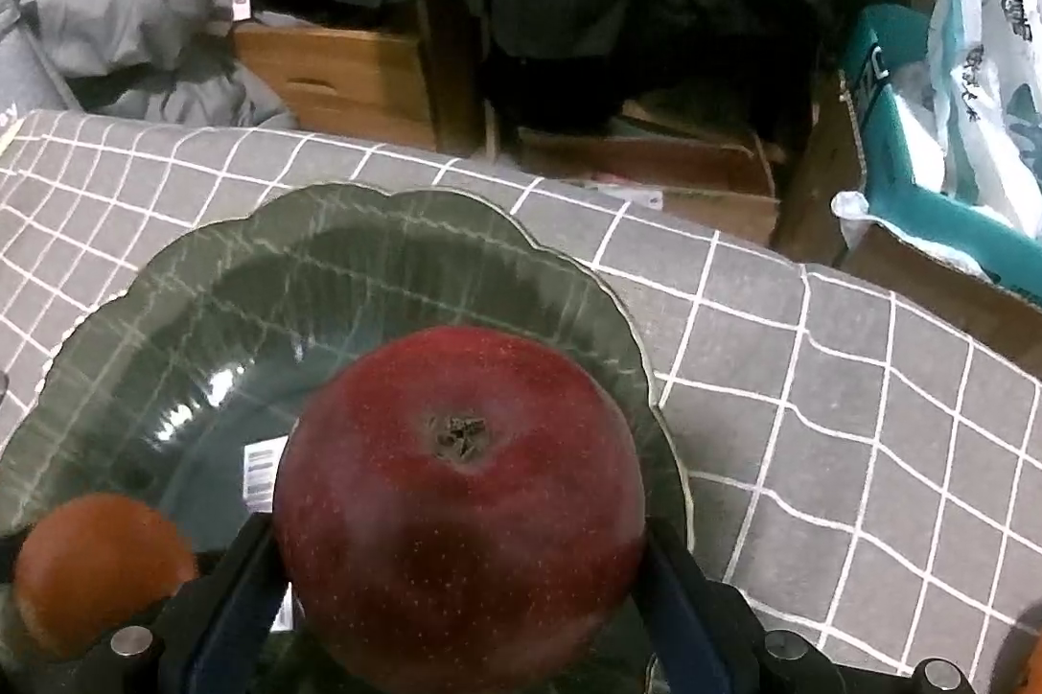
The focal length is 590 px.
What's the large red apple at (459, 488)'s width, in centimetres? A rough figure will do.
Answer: Probably around 6 cm.
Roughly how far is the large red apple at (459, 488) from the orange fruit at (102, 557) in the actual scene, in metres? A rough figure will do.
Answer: It comes to 0.13 m.
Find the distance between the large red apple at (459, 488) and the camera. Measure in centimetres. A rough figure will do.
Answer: It's about 8 cm away.
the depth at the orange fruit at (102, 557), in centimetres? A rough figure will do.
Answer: Close to 15 cm.
